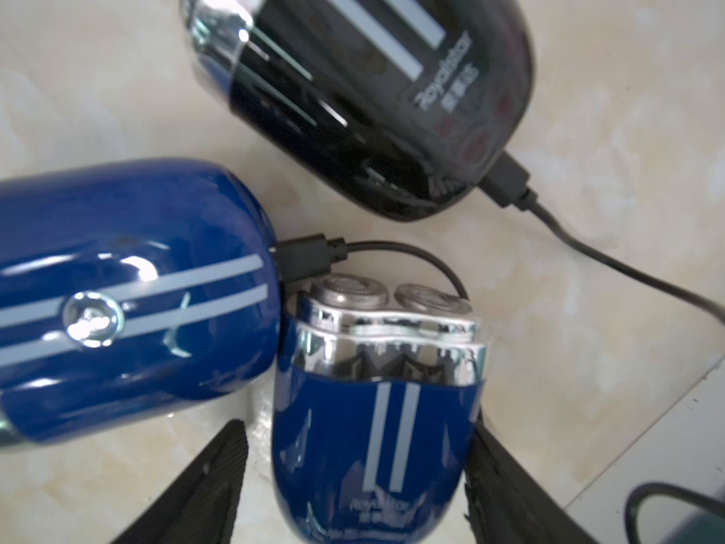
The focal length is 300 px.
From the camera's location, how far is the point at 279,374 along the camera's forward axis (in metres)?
0.073

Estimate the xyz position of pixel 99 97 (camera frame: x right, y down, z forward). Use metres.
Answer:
(-0.068, -0.042, 0.076)

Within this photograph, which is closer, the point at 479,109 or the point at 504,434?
the point at 479,109

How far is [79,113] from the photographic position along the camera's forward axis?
0.250 feet

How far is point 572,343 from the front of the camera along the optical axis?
11.5 centimetres

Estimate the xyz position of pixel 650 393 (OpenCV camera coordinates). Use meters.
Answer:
(0.115, 0.045, 0.125)

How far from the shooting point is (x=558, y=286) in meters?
0.109

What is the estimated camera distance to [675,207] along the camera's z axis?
110 millimetres

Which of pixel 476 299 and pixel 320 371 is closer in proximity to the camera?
pixel 320 371

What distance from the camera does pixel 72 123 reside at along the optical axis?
0.076m

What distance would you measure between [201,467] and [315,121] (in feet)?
0.260

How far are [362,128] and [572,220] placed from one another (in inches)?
3.32

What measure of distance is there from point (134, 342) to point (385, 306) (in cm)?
5.0

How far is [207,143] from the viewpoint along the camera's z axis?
0.082m

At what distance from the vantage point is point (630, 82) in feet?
0.322

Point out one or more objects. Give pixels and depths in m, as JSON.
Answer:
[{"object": "blue electric shaver", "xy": [376, 448], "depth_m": 0.068}, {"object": "black shaver", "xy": [371, 103], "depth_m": 0.059}]

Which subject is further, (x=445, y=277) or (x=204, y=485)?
(x=445, y=277)

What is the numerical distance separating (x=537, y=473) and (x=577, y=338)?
0.054m
